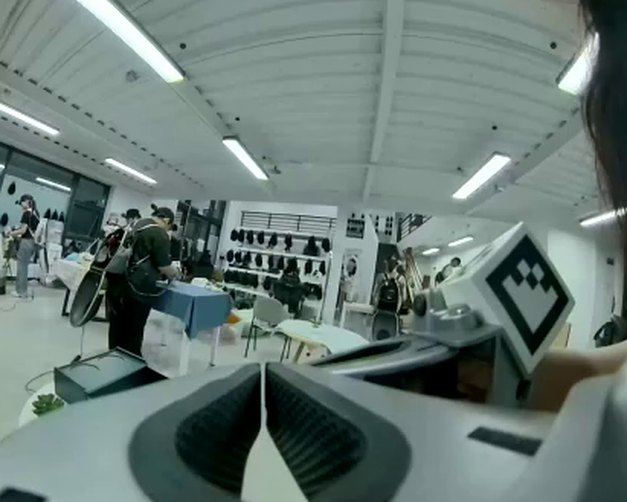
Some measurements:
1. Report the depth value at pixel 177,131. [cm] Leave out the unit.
273.3
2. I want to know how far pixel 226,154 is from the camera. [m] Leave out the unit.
3.423
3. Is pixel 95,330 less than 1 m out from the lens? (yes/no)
No.
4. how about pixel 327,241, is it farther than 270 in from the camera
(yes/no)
No.
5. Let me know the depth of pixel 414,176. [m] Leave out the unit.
3.542
